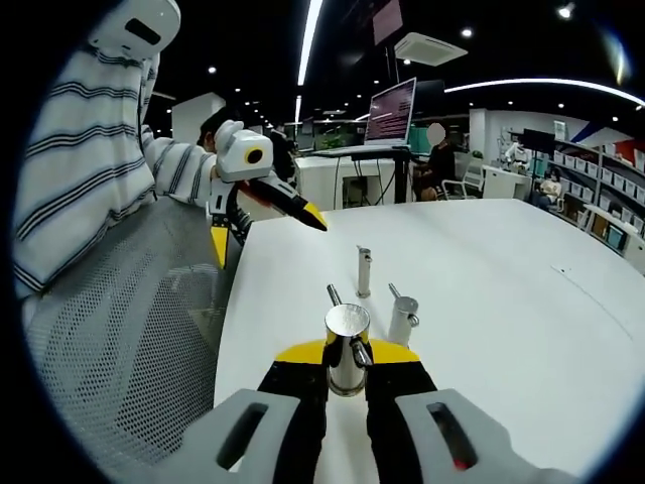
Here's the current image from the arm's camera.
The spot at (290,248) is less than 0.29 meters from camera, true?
nope
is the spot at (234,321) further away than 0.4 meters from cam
nope
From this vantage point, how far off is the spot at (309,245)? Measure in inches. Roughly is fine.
~16 inches
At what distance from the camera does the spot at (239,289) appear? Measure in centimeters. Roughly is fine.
~28 centimeters
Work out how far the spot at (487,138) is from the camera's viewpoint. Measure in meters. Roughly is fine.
~4.15 meters
